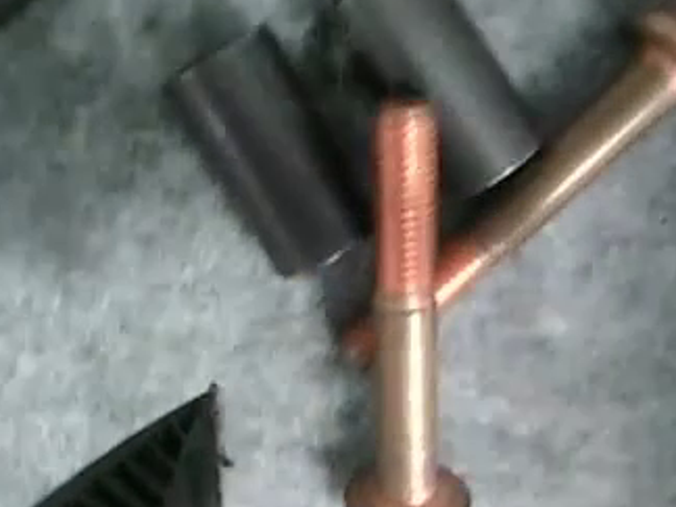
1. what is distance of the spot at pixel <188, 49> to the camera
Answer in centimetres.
Roughly 14.6cm.
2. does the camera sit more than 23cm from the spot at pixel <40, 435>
No.
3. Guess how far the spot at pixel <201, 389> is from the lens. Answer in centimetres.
Roughly 15.7cm.
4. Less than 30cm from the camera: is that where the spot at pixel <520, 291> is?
Yes.
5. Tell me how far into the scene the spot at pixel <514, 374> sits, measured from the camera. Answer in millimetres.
Roughly 162mm.
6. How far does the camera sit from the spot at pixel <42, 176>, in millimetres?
Roughly 147mm.
